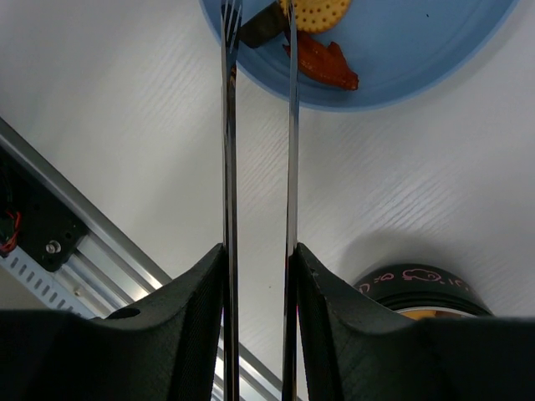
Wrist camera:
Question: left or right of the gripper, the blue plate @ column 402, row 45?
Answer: right

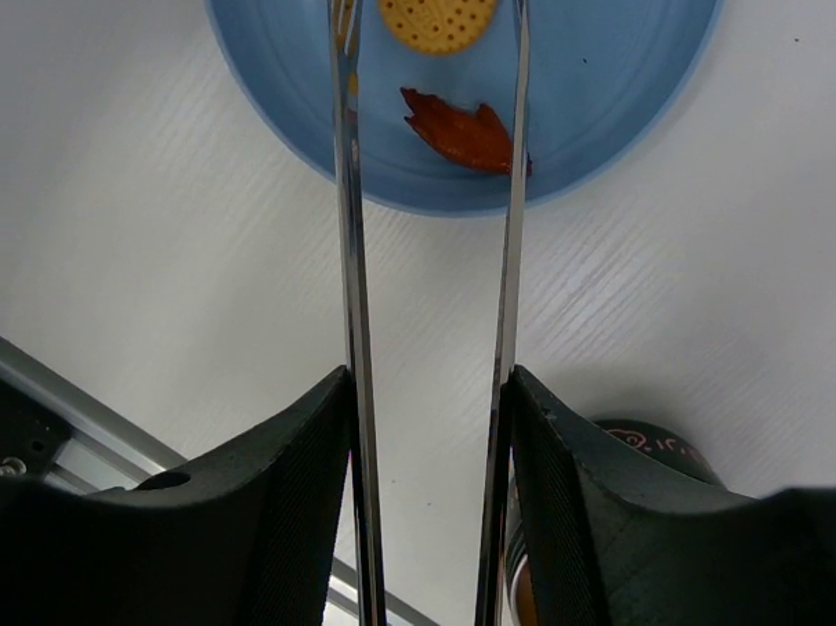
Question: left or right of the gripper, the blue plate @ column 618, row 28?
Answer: right

